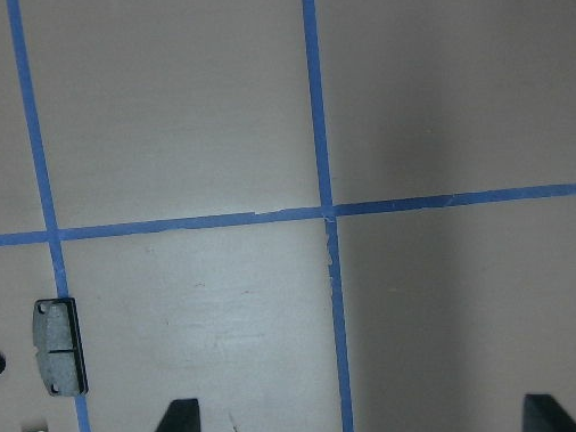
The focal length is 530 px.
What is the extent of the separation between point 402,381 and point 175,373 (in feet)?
0.670

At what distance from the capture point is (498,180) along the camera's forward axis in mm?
436

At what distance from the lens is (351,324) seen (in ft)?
1.523

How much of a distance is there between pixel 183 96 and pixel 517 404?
1.306 ft

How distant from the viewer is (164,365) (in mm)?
482

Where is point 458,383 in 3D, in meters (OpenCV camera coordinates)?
(0.153, 0.150, 0.466)

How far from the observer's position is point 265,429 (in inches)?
19.09

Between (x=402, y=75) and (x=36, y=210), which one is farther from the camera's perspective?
(x=36, y=210)

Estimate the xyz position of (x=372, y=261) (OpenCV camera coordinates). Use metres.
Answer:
(0.074, 0.040, 0.454)

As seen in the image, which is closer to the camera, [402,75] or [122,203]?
[402,75]

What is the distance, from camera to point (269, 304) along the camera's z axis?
0.466 m

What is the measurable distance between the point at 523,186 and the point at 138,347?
1.193 ft

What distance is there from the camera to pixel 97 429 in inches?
19.51

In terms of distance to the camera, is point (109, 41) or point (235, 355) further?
point (235, 355)

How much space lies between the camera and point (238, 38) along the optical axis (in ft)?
1.419

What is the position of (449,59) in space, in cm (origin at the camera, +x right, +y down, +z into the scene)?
(13.1, -12.7, 42.4)

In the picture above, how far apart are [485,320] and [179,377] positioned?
0.278 metres

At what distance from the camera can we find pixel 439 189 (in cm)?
44.0

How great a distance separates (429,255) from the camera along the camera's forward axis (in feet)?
1.476

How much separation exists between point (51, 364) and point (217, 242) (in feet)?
0.605

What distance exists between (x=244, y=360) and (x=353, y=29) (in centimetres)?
30.0
